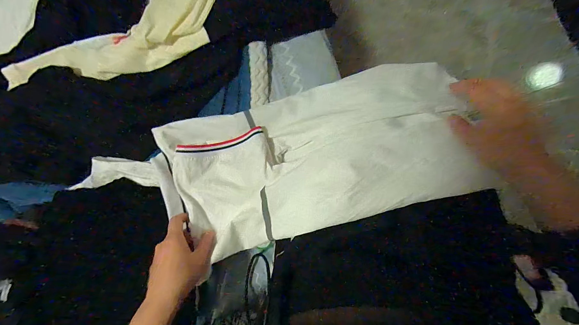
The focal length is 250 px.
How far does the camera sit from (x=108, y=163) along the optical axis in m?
0.43

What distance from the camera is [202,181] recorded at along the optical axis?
420mm

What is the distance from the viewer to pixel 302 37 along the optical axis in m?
0.48

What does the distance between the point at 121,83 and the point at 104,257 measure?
31.2 cm

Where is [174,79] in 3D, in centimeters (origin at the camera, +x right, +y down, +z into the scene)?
(-20.8, -15.1, 45.1)

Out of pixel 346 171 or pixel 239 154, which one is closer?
pixel 346 171

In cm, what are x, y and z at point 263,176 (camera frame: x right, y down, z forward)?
(-4.3, 2.2, 40.6)

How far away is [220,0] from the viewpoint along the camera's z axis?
420 mm

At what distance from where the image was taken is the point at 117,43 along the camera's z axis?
438mm

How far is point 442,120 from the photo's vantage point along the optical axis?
0.39 metres

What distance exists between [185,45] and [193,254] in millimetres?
349

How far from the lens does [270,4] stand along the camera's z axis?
0.44 m

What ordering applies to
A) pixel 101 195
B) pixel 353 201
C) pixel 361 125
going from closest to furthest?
pixel 353 201
pixel 361 125
pixel 101 195

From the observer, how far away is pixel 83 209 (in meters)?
0.42

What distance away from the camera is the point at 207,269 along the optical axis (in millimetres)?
396

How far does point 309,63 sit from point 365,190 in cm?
26.9

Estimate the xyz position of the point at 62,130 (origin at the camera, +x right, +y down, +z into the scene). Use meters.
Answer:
(-0.452, -0.063, 0.497)

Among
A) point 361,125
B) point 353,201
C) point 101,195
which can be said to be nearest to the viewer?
point 353,201

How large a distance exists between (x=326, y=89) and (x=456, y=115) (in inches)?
8.18

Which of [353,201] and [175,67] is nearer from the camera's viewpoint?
[353,201]

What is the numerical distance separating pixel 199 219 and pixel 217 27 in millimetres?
332

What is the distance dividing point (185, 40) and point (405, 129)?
0.40 metres
